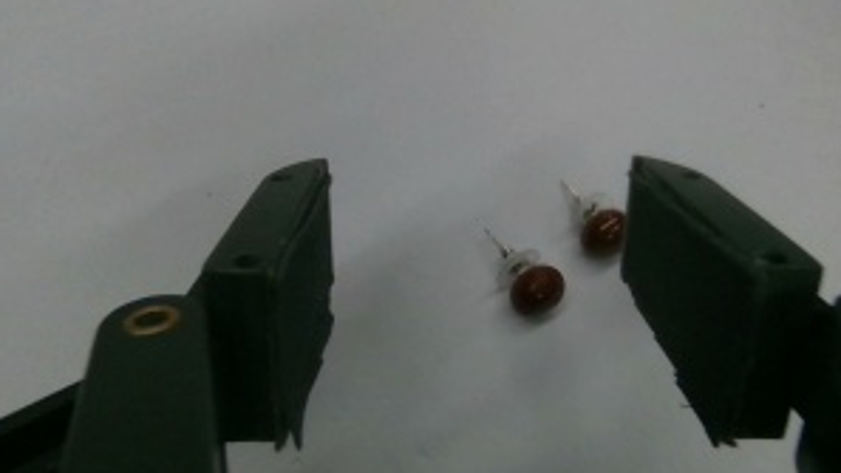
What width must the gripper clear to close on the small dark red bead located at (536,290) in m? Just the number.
0.010

